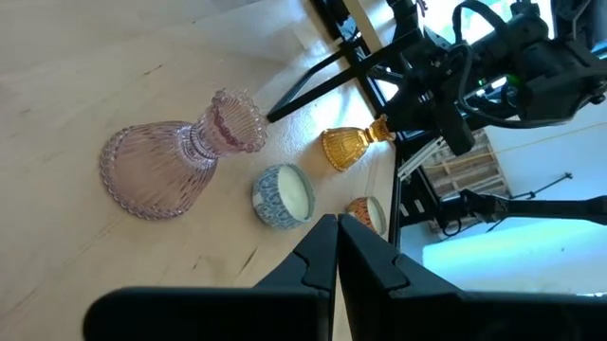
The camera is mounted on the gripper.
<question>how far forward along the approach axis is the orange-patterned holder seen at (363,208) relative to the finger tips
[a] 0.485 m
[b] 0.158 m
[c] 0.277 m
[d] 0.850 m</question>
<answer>[c] 0.277 m</answer>
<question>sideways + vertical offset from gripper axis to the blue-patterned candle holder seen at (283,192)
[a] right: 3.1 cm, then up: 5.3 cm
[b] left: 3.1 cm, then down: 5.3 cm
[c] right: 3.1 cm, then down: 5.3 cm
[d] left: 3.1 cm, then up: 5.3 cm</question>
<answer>[b] left: 3.1 cm, then down: 5.3 cm</answer>
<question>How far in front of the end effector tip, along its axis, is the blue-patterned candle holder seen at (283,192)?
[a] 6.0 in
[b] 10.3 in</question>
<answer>[a] 6.0 in</answer>
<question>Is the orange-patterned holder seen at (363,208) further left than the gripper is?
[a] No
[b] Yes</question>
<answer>[a] No</answer>
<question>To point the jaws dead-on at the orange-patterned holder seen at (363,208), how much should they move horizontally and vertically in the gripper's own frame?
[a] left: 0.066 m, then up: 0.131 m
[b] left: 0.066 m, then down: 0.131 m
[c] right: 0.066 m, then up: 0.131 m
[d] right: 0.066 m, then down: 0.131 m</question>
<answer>[d] right: 0.066 m, then down: 0.131 m</answer>
